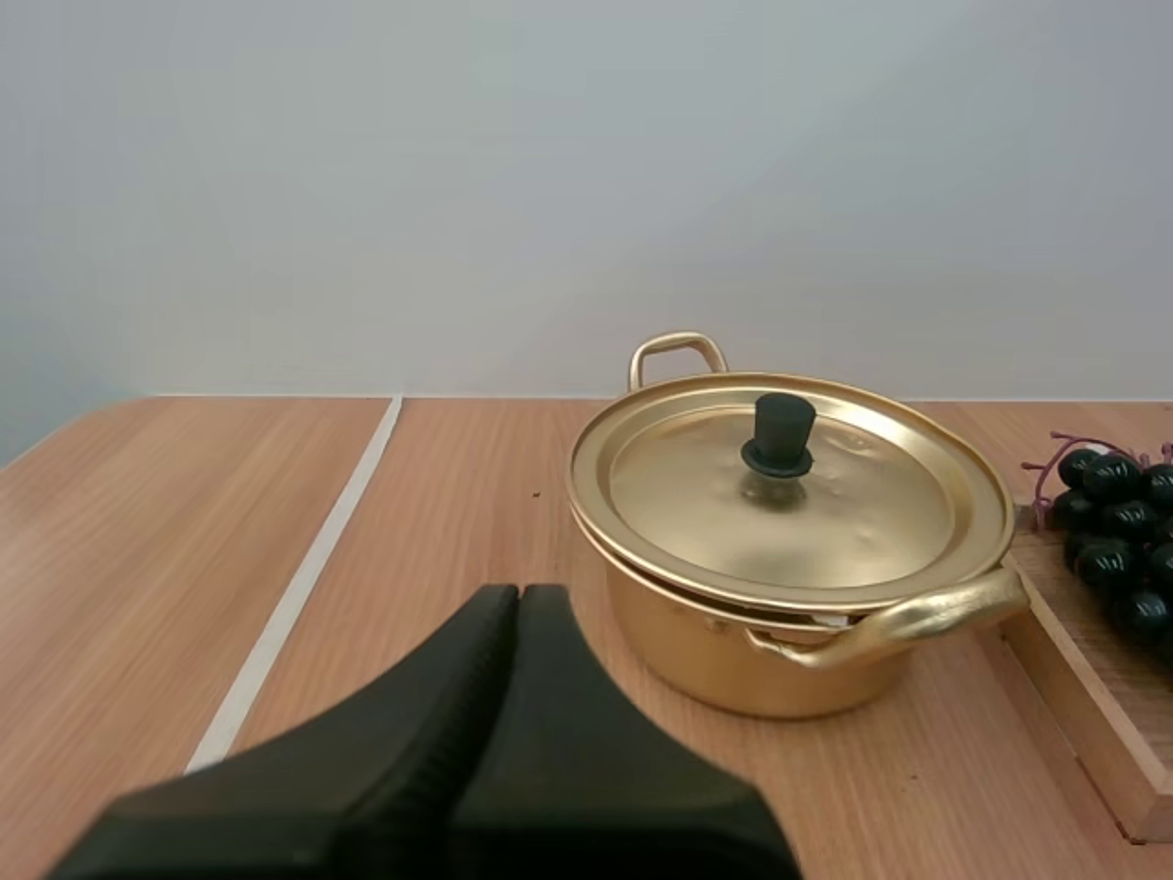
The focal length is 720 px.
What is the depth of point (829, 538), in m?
0.25
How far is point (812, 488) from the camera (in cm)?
27.2
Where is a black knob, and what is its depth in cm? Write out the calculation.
Pixel: (779, 433)
Endpoints: (776, 477), (779, 393)
Size in the image = sqrt((779 - 776)^2 + (477 - 393)^2) = 84 px
Physical size: about 3.3 cm
Depth = focal length * physical size / size in the image = 720 * 3.3 / 84 = 28.3 cm
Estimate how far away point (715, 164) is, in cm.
41.9
